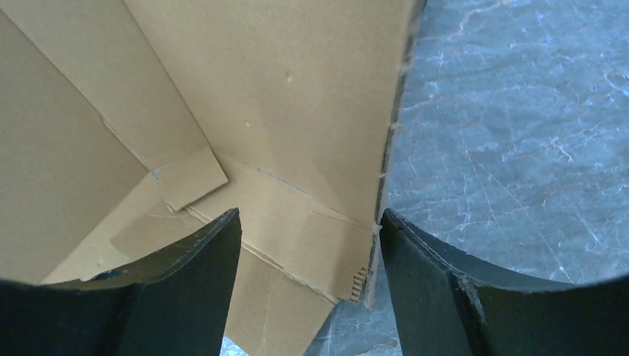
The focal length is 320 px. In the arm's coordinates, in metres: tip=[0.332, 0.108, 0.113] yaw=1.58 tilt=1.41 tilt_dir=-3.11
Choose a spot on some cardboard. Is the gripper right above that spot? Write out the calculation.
Cardboard: at (116, 100)
Going straight down, the gripper lands at: (331, 269)
Offset right in the picture ≈ -0.145 m
Offset up in the picture ≈ 0.106 m
Picture right, in the arm's axes = (cos(yaw), sin(yaw)) = (cos(1.58), sin(1.58)) = (-0.009, 1.000)
Picture up, in the arm's axes = (-sin(yaw), cos(yaw)) = (-1.000, -0.009)
Move = offset right × picture right + offset up × picture up = -0.145 × (-0.009, 1.000) + 0.106 × (-1.000, -0.009) = (-0.105, -0.146) m
Goal = tip + move = (0.332, 0.108) + (-0.105, -0.146) = (0.227, -0.038) m
Distance to move = √((-0.105)² + (-0.146)²) = 0.180 m
Lined up (within 0.02 m)? 0.180 ≥ 0.02, so no
